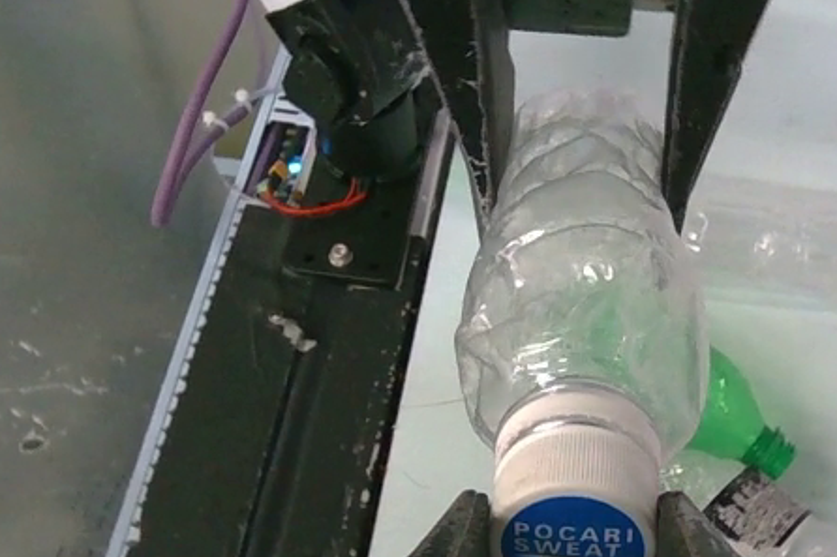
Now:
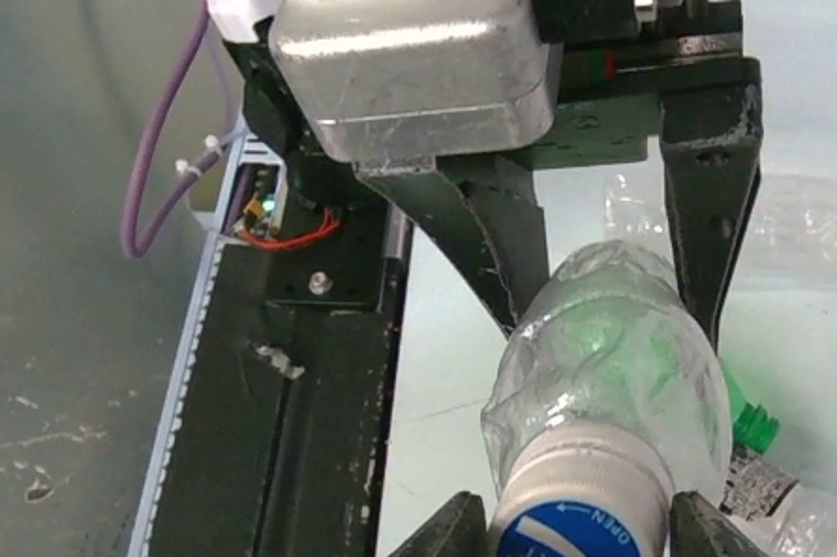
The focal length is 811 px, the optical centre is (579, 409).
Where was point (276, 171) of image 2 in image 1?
[306, 133]
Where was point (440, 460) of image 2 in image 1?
[445, 451]
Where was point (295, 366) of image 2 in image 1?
[307, 339]
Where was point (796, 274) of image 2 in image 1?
[827, 296]
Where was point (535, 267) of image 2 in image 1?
moved
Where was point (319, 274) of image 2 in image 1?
[341, 246]
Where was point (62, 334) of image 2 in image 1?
[72, 281]
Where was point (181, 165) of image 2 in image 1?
[208, 117]
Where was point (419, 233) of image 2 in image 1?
[446, 212]
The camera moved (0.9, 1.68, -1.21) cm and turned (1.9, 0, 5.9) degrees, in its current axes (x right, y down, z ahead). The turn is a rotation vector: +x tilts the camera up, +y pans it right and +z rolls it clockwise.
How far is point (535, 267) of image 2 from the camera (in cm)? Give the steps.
Same point in image 1: it moved, so can't triangulate
Estimated depth ≈ 25.5 cm
